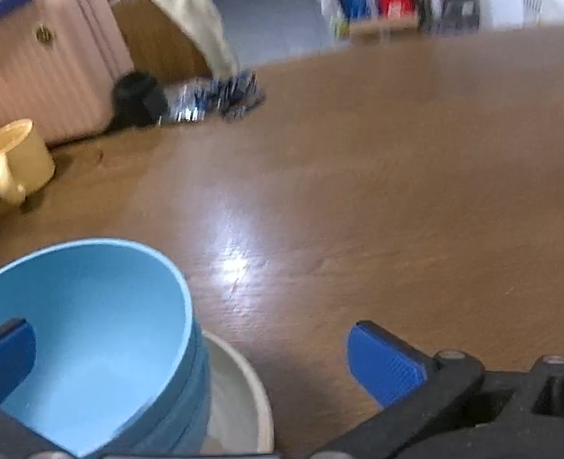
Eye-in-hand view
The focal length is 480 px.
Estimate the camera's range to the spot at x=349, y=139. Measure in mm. 507 mm
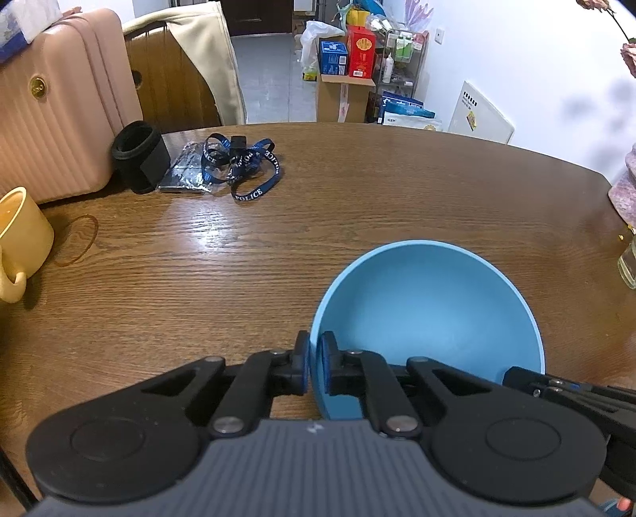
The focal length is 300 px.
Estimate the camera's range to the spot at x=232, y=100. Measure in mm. 483 mm
